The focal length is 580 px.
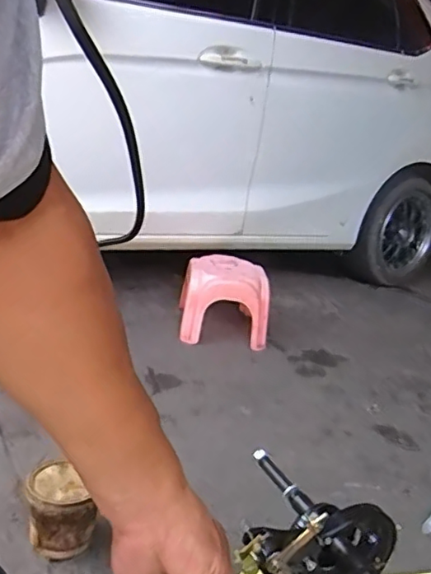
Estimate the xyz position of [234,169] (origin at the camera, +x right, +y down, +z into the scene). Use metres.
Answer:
(0.066, -0.407, 2.028)

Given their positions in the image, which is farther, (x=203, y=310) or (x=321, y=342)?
(x=321, y=342)

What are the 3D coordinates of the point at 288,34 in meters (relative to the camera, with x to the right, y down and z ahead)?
(0.248, -0.853, 1.987)

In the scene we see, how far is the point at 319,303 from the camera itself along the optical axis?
94.91 inches

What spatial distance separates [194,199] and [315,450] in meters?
1.066

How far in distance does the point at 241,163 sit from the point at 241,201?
12.9 cm

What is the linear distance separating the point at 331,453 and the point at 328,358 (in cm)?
58.7

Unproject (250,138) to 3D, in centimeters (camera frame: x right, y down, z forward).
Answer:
(12.1, -50.4, 200.0)

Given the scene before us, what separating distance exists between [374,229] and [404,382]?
3.160 ft

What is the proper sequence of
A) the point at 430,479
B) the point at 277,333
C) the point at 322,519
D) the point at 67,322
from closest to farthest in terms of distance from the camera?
1. the point at 67,322
2. the point at 322,519
3. the point at 430,479
4. the point at 277,333

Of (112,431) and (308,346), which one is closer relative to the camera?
(112,431)

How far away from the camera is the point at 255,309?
1834 millimetres

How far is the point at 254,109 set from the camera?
1.957 m

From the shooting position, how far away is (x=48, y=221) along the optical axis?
29.0cm

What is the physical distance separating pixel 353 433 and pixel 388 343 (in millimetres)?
860

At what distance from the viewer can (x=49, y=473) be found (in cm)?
96.3

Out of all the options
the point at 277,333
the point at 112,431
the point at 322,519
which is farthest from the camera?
the point at 277,333

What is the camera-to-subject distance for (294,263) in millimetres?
2568

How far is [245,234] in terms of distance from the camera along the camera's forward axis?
2189mm

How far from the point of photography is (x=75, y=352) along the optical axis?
323 mm

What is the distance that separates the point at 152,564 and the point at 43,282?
0.211m

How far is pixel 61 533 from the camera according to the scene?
0.926 meters

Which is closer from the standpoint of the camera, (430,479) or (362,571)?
(362,571)
